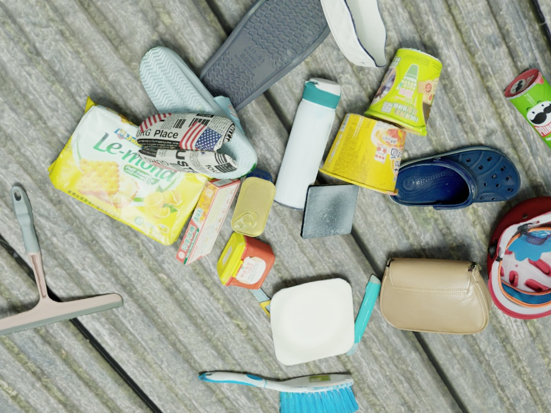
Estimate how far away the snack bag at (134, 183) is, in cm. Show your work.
Edge pixels: (68, 139), (193, 209)
Real size parallel to the image plane ≈ 24.0 cm
Size in pixels = sqrt((193 - 68)^2 + (209 - 139)^2) = 143 px
Focal length ≈ 530 px
Depth = focal length * real size / size in pixels = 530 * 24.0 / 143 = 89.0 cm
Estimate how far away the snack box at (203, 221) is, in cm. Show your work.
Edge pixels: (225, 179), (188, 264)
Real size parallel to the image plane ≈ 15.9 cm
Size in pixels = sqrt((225 - 188)^2 + (264 - 179)^2) = 93 px
Depth = focal length * real size / size in pixels = 530 * 15.9 / 93 = 90.6 cm
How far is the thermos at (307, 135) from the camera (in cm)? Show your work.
Edge pixels: (326, 79), (288, 207)
Real size parallel to the image plane ≈ 22.9 cm
Size in pixels = sqrt((326 - 288)^2 + (207 - 79)^2) = 134 px
Depth = focal length * real size / size in pixels = 530 * 22.9 / 134 = 90.6 cm
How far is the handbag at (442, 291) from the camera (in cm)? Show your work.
Edge pixels: (379, 292), (491, 299)
Real size parallel to the image plane ≈ 21.1 cm
Size in pixels = sqrt((491 - 379)^2 + (299 - 292)^2) = 112 px
Depth = focal length * real size / size in pixels = 530 * 21.1 / 112 = 99.8 cm
